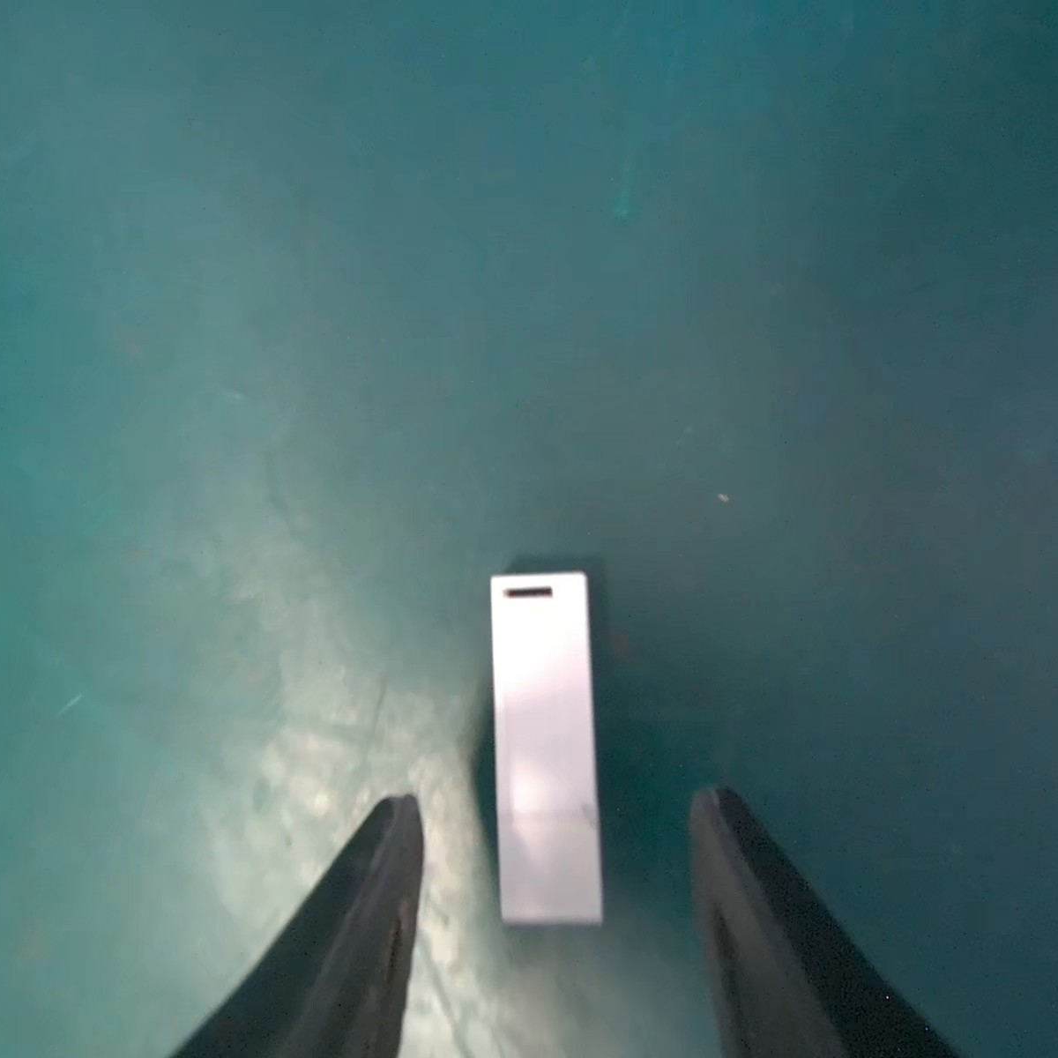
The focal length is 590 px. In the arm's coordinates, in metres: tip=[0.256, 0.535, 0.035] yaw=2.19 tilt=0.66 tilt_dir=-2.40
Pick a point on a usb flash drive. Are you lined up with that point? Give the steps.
Usb flash drive: at (546, 732)
Where the gripper would land, going straight down: (547, 834)
Offset right in the image ≈ -0.001 m
Offset up in the image ≈ 0.016 m
Image right, in the arm's axes = (cos(yaw), sin(yaw)) = (cos(2.19), sin(2.19)) = (-0.580, 0.814)
Image up, in the arm's axes = (-sin(yaw), cos(yaw)) = (-0.814, -0.580)
Move = offset right * image right + offset up * image up = -0.001 * (-0.580, 0.814) + 0.016 * (-0.814, -0.580) = (-0.012, -0.010) m
Target = tip + move = (0.256, 0.535) + (-0.012, -0.010) = (0.244, 0.525) m
Distance to move = sqrt((-0.012)^2 + (-0.010)^2) = 0.016 m
Lined up (within 0.02 m)? 0.016 < 0.02, so yes
